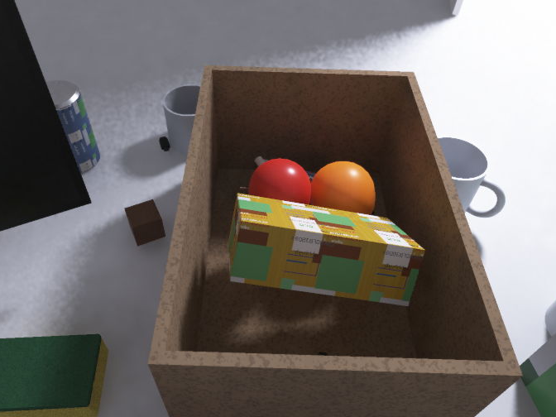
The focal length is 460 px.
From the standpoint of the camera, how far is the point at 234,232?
433 mm

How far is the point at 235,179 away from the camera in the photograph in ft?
2.19

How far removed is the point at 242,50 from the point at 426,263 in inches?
24.20

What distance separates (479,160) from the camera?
0.61 meters

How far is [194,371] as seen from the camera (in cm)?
32.3

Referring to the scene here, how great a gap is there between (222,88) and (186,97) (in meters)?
0.15

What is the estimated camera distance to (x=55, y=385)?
426 millimetres

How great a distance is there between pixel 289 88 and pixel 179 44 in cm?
44.1

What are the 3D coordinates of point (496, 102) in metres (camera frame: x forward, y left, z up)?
(0.834, -0.391, 0.190)

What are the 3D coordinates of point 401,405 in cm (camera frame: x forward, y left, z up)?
(37.1, -9.9, -15.8)

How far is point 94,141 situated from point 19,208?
22.1 cm

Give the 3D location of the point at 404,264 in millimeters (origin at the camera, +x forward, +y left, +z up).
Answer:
(417, -114, -50)

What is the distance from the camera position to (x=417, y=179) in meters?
0.52

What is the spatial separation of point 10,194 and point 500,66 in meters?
0.89

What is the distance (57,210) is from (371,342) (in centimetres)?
37.4

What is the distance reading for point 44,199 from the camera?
470mm

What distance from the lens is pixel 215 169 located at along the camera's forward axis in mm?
640

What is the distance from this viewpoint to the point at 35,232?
0.59 metres
